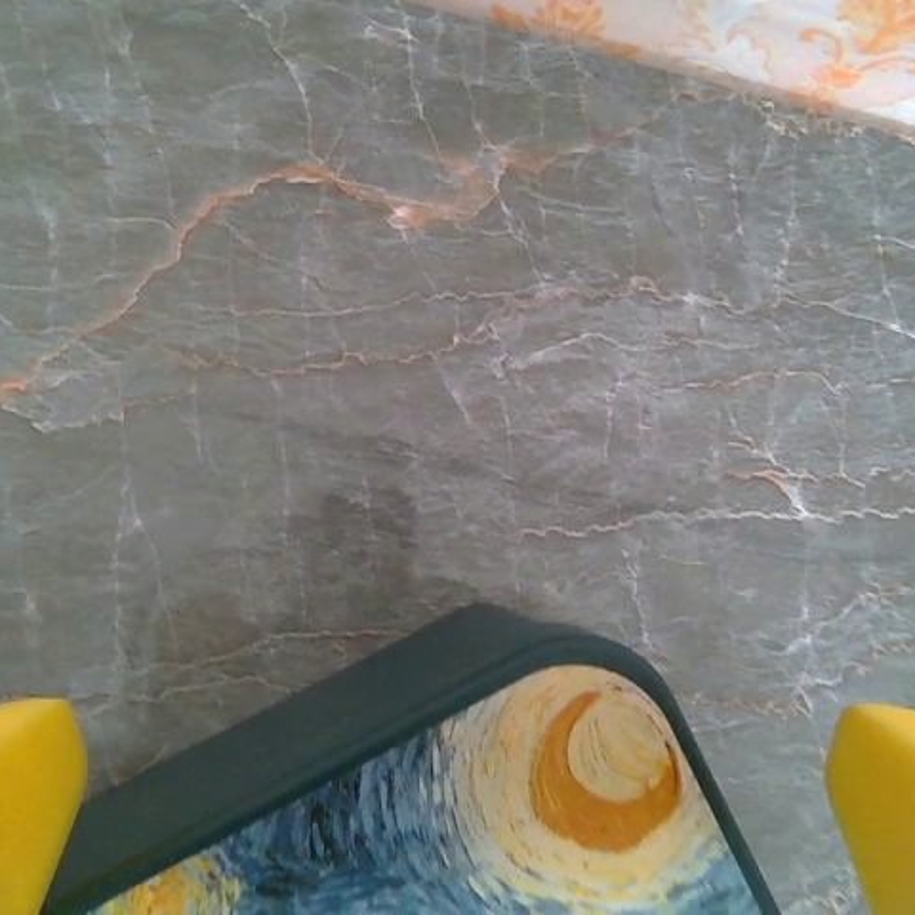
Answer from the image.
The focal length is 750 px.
Operator: The yellow swirl located at 607,765 sideways from the fingers: how far (centimetres)? Leave out the unit. Use signs: + is right. Answer "N/A" if you can't see it.
Robot: 1.9
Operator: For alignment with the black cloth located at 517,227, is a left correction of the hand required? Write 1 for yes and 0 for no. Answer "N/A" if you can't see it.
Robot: N/A
